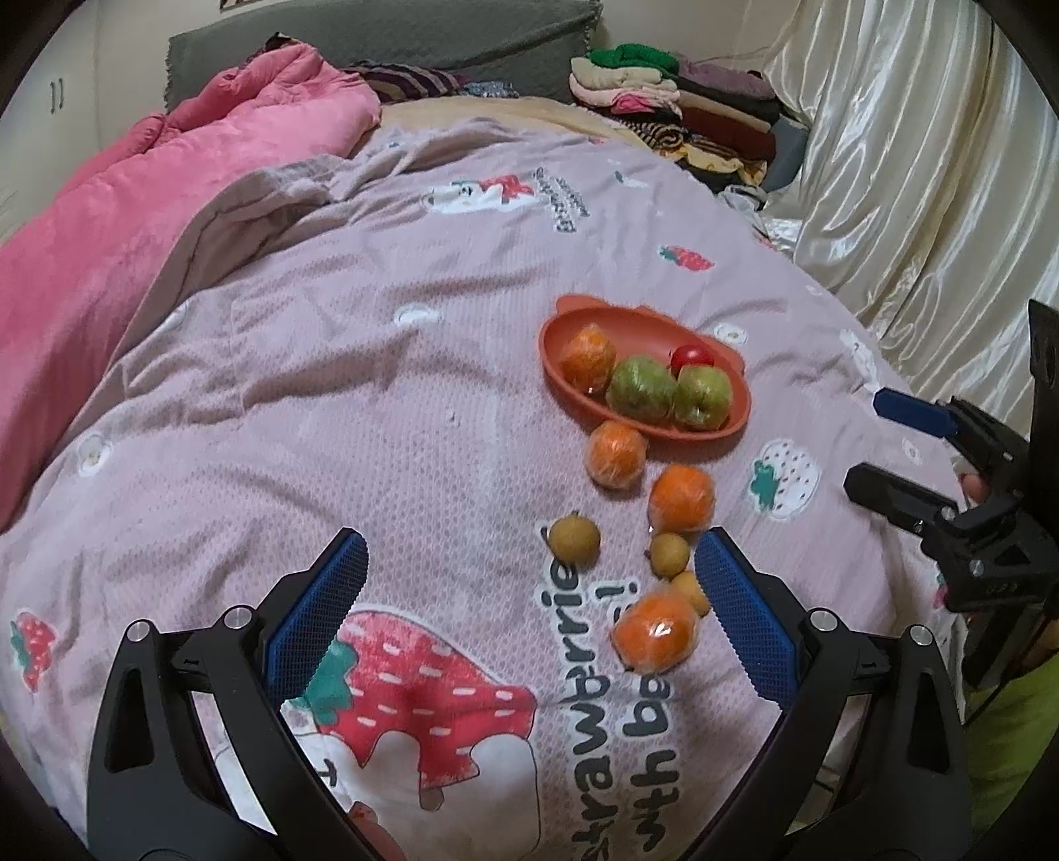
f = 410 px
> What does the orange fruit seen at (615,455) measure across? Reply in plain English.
I'd say 1.3 inches.
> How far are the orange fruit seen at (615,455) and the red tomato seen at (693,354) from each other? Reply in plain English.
Around 5.0 inches.
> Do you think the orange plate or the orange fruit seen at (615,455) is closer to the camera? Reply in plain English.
Pretty sure it's the orange fruit.
